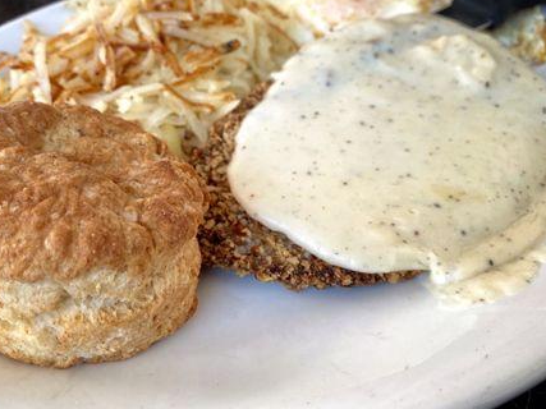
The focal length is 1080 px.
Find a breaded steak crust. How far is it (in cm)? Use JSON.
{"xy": [251, 234], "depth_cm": 31.0}
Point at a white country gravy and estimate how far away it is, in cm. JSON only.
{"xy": [412, 156], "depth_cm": 32.0}
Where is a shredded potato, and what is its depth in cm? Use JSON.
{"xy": [146, 55], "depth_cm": 38.3}
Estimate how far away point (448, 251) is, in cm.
29.8
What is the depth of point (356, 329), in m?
0.29
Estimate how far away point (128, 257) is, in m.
0.27
